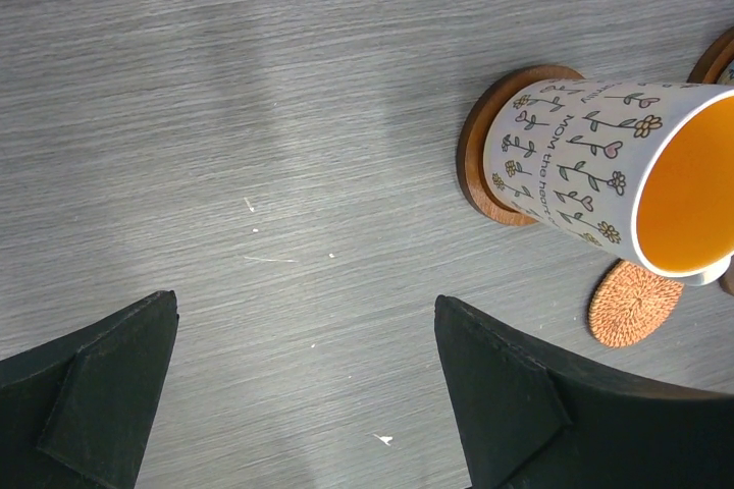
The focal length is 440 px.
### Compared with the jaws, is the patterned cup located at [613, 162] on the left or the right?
right

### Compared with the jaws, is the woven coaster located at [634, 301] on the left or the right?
right

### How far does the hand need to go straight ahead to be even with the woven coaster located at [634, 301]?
roughly 0.130 m

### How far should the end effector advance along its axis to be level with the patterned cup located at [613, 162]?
roughly 0.073 m

